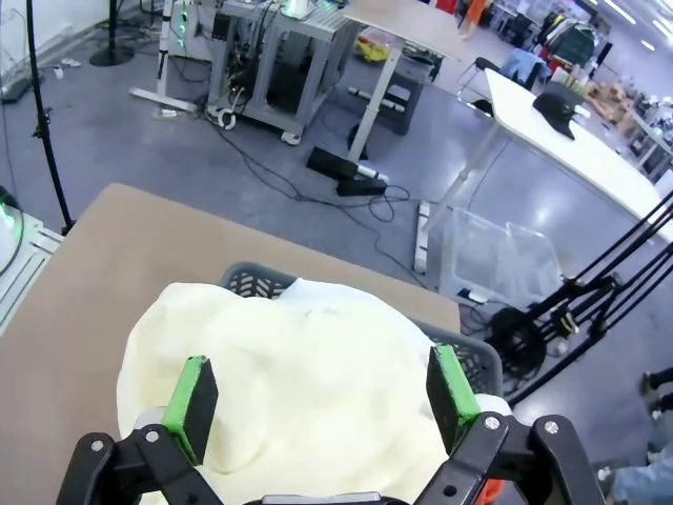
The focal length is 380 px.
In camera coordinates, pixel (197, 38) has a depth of 2.4 m.
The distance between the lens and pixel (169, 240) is 0.5 m.
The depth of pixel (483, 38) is 4.6 m.
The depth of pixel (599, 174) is 1.2 m.
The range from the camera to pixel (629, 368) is 1.9 m.
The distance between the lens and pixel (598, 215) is 3.0 m.
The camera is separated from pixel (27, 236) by 0.6 m.
